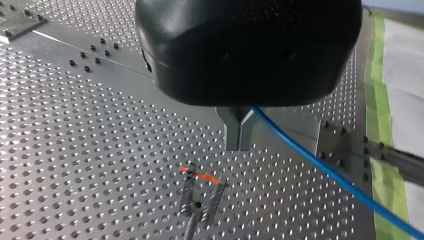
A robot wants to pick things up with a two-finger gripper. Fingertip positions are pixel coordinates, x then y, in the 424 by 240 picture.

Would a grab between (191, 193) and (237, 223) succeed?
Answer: Yes

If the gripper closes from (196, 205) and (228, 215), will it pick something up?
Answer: Yes

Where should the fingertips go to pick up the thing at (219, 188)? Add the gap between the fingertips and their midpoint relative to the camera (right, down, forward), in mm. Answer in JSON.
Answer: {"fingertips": [[197, 202], [227, 217]], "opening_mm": 29, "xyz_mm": [-3, 67, 253]}

